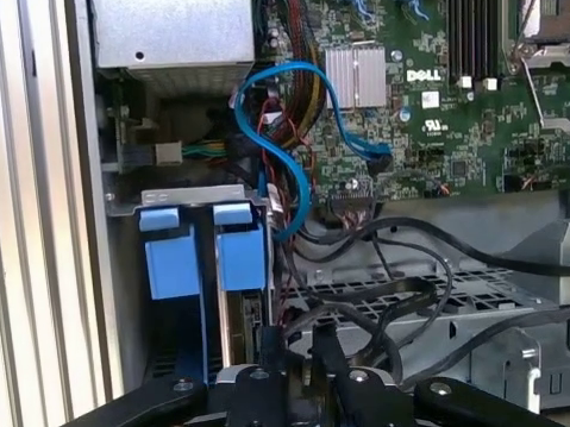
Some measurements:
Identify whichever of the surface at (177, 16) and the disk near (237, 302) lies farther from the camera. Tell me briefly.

Probably the disk near (237, 302).

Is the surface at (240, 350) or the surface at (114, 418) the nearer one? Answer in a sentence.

The surface at (114, 418) is the nearer one.

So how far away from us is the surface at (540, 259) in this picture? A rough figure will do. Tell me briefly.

About 316 millimeters from the camera.

